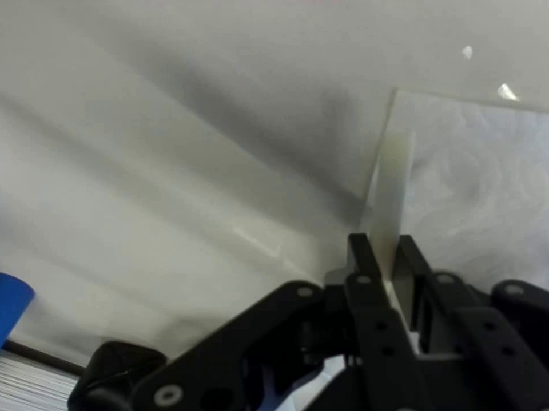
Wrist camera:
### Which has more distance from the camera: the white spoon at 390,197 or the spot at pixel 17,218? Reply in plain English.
Between the spot at pixel 17,218 and the white spoon at 390,197, the greater distance from the camera belongs to the spot at pixel 17,218.

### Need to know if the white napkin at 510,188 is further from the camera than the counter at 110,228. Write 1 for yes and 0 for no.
0

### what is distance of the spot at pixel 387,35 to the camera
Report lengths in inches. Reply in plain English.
From the lens, the spot at pixel 387,35 is about 5.0 inches away.

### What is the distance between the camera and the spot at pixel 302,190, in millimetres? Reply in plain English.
The spot at pixel 302,190 sits 178 millimetres from the camera.

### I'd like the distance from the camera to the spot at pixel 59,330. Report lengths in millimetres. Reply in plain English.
Relative to the camera, the spot at pixel 59,330 sits at a depth of 310 millimetres.

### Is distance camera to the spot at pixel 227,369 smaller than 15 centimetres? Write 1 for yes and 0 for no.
1

